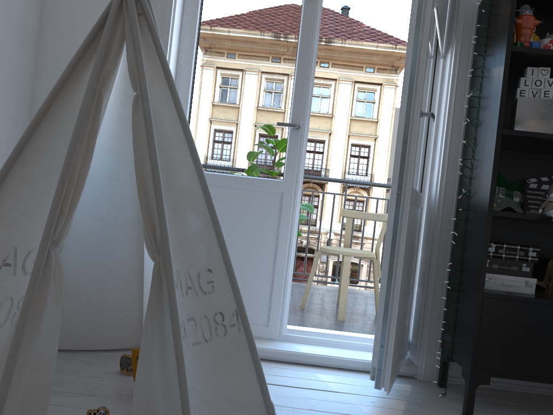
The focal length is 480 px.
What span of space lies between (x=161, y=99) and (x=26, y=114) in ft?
3.36

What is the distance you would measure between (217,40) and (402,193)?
1.21 metres

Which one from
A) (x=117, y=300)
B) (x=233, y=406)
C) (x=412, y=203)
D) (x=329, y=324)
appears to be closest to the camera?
(x=233, y=406)

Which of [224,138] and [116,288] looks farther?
[224,138]

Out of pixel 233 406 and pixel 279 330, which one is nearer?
pixel 233 406

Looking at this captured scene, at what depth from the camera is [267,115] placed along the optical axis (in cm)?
232

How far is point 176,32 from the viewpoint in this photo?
88.2 inches

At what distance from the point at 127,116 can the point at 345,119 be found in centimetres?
2352

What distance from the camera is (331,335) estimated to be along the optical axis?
2340mm

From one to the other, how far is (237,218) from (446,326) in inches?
41.6

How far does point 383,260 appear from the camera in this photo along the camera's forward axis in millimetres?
1767

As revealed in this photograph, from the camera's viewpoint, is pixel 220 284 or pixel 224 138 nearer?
pixel 220 284

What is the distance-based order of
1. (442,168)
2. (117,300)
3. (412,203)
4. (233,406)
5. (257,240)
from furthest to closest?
(257,240) > (442,168) > (117,300) > (412,203) > (233,406)

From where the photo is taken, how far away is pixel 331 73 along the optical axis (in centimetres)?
2447

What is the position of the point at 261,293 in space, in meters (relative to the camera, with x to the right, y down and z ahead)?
(-0.07, 0.40, 2.31)

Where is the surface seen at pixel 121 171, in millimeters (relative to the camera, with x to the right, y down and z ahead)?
(-564, -147, 1745)

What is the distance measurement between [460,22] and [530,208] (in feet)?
2.85

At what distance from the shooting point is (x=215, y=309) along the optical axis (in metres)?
1.47

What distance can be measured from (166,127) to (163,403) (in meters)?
0.81

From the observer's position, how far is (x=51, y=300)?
3.97ft

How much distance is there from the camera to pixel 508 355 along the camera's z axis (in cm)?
176

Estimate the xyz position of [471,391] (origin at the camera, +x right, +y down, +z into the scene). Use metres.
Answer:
(0.72, 0.66, 1.76)

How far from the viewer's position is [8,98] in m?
2.04
